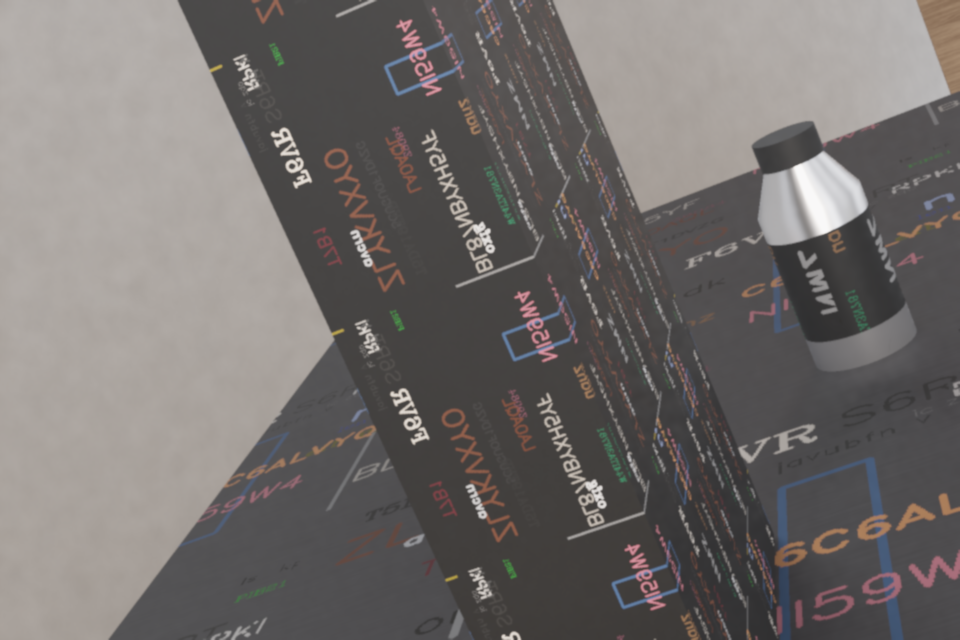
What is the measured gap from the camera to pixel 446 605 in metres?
0.738

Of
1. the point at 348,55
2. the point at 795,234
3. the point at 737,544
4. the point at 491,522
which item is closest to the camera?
the point at 348,55

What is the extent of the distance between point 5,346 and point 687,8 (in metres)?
2.235

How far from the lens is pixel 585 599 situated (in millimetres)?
462

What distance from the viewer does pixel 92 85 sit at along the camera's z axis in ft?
11.127

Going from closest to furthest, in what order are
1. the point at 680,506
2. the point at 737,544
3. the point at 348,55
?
the point at 348,55, the point at 680,506, the point at 737,544

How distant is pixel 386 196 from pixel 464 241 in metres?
0.022

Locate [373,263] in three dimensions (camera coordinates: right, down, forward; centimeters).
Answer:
(-2.7, -1.4, 44.3)

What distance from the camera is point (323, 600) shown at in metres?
0.807

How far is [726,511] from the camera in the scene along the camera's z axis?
57.8 centimetres

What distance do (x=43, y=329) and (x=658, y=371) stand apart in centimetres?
283.2

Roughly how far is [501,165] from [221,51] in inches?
2.92

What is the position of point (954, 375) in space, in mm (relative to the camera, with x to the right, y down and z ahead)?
(199, 23, 744)

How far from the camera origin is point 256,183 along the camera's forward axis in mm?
3631

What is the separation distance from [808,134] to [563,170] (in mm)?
300

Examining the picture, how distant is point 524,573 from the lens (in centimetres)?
46.2

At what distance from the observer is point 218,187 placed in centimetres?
356.4

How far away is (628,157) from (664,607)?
403.2cm

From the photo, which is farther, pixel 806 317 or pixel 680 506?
pixel 806 317

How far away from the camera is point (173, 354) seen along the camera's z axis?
3.437 meters

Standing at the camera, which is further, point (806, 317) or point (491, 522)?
point (806, 317)

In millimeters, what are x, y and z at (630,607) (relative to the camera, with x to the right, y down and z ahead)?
(39, 75, 461)

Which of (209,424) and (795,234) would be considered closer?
(795,234)
